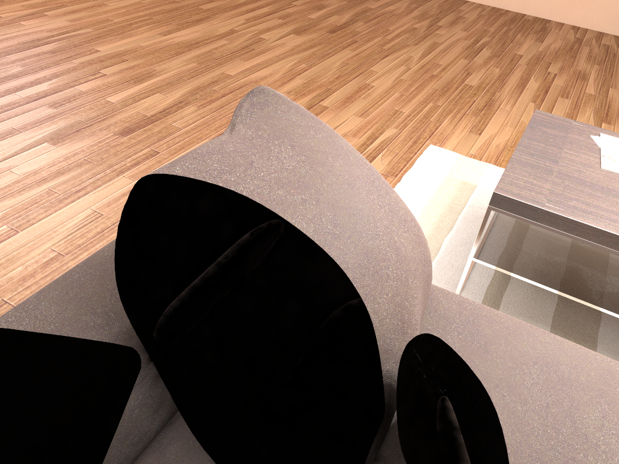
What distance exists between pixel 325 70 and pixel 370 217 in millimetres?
3280

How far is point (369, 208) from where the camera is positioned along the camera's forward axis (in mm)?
1012

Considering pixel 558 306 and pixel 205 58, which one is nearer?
pixel 558 306

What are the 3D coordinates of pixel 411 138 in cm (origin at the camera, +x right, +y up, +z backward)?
(63, 57, -330)

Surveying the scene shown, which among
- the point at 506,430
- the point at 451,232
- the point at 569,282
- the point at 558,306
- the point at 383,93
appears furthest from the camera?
the point at 383,93

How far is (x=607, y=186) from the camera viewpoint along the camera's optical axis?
190 centimetres

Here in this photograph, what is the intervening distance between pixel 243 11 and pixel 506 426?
4808mm

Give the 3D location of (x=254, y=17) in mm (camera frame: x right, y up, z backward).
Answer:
(-505, 1984, -4948)

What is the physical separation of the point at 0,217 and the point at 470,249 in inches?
80.9

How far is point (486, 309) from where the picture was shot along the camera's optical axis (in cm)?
133

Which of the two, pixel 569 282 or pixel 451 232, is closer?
pixel 569 282

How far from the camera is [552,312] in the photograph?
85.1 inches

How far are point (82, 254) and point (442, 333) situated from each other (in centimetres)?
152

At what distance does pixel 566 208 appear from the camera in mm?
1746

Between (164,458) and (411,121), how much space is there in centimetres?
295

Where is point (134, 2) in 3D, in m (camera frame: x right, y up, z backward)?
(-1.60, 2.09, -4.89)

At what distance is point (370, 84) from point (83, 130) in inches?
79.8

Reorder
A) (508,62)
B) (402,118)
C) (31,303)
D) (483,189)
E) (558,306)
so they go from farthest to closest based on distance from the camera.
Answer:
(508,62) > (402,118) > (483,189) > (558,306) > (31,303)

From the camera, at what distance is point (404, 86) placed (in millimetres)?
3976

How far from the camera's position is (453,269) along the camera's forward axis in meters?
2.31

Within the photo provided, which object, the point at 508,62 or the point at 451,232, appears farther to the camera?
the point at 508,62

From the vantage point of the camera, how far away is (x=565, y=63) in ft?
16.0

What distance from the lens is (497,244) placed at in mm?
2040
